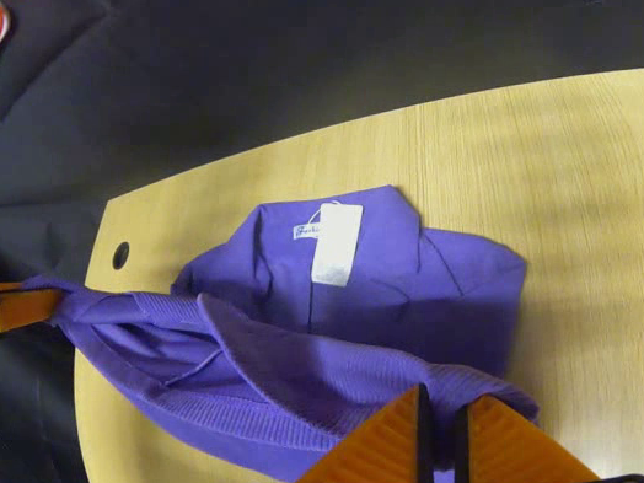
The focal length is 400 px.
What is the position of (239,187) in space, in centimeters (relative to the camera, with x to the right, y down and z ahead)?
(-11.4, -8.0, 52.3)

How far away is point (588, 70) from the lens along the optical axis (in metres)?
0.304

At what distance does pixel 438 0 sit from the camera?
23.6 cm

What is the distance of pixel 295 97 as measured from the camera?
1.291ft

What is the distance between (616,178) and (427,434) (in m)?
0.313

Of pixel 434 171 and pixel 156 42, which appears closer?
pixel 156 42

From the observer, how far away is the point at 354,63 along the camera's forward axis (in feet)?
1.085

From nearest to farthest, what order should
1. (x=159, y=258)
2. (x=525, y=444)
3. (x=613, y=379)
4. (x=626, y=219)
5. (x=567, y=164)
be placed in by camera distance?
(x=525, y=444) → (x=613, y=379) → (x=626, y=219) → (x=567, y=164) → (x=159, y=258)

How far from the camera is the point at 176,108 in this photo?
1.320ft

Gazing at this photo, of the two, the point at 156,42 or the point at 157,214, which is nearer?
the point at 156,42

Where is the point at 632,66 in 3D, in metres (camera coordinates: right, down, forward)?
(0.314, -0.215, 0.282)

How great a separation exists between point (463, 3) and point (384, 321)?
0.999 feet

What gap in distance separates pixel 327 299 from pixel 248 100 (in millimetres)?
247

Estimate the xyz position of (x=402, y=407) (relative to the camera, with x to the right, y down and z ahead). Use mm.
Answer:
(24, 65, 124)

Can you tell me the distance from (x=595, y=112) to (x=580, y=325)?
247 mm

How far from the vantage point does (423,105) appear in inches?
16.66

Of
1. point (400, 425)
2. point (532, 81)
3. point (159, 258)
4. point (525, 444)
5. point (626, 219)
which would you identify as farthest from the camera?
point (159, 258)

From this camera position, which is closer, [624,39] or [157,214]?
[624,39]

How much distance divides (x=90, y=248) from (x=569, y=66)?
3.053 feet

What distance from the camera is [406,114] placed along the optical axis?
430mm

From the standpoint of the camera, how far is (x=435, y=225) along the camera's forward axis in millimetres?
352

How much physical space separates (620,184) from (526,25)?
0.183 m

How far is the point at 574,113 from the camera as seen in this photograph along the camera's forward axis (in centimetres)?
32.0
